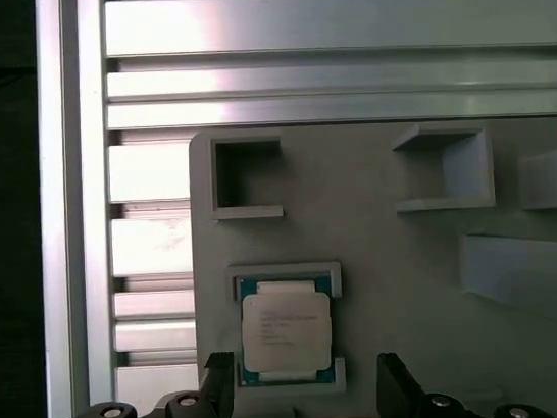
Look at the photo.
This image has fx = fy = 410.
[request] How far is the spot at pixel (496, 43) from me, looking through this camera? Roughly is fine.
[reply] About 224 millimetres.
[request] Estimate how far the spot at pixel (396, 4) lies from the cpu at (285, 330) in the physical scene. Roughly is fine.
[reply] About 186 millimetres.
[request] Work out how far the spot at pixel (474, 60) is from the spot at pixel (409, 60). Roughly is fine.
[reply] About 37 millimetres.
